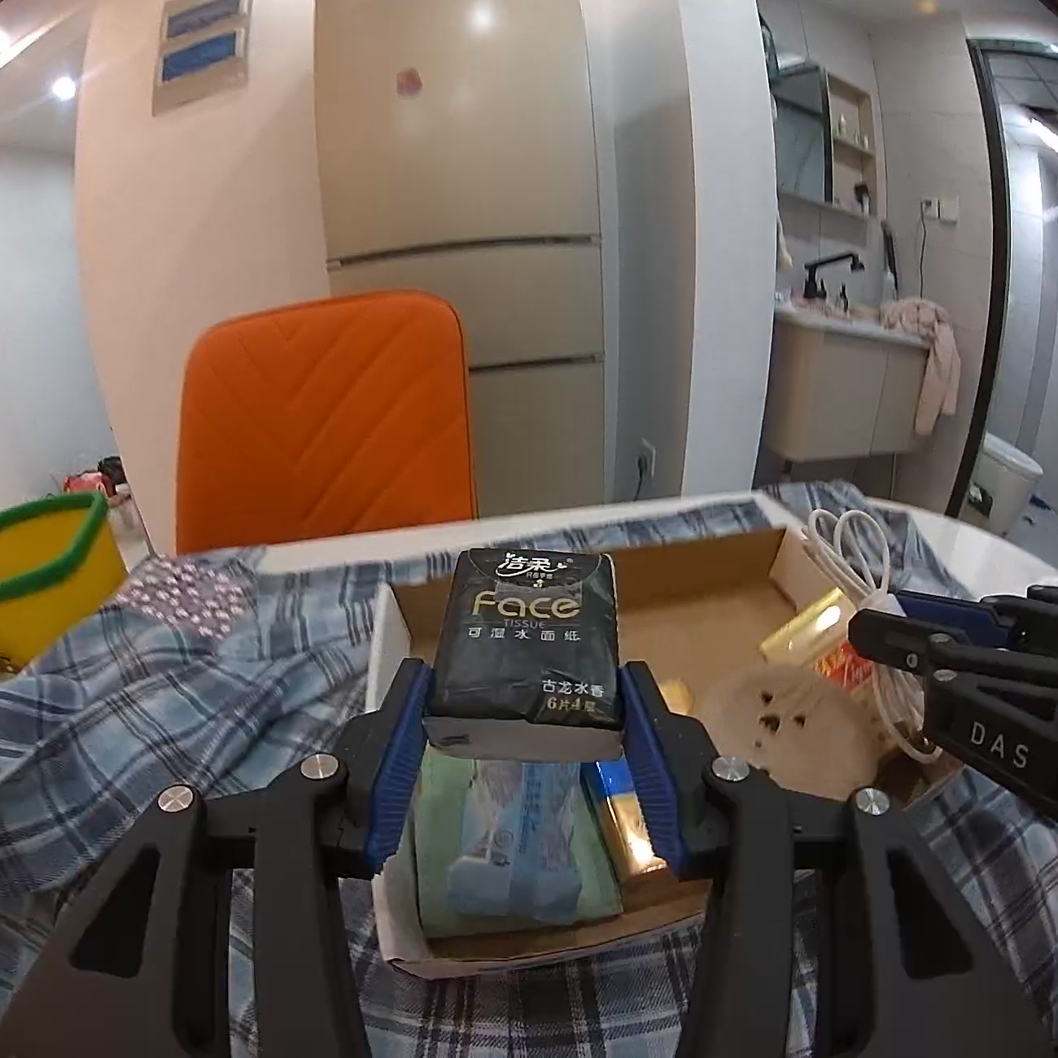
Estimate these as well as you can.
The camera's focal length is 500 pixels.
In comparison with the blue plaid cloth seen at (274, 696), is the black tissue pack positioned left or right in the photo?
Right.

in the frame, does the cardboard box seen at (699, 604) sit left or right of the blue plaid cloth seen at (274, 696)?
Right.

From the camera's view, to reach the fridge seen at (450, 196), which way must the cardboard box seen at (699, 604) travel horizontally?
Left.

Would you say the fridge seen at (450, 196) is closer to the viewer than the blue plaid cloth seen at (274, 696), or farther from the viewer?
Farther.

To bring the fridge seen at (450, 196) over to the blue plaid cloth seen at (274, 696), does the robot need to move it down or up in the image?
Down.

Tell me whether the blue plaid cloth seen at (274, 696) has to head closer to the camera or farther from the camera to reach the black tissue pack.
Closer.

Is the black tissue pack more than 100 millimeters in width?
No.

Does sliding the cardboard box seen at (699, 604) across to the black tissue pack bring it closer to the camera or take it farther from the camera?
Closer.

